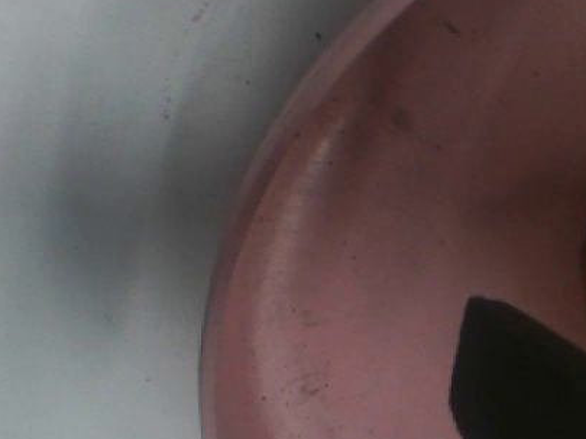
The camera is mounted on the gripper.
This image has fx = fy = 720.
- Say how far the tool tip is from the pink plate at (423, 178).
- That's about 5.9 cm.
